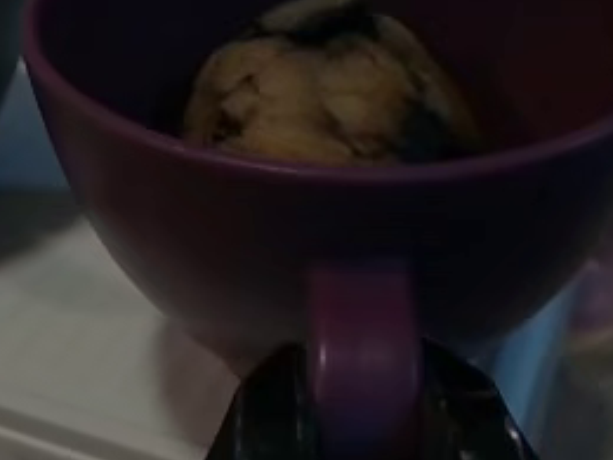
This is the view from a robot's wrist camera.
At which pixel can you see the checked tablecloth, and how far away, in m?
No checked tablecloth visible
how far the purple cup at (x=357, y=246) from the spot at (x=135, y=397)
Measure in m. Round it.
0.09 meters
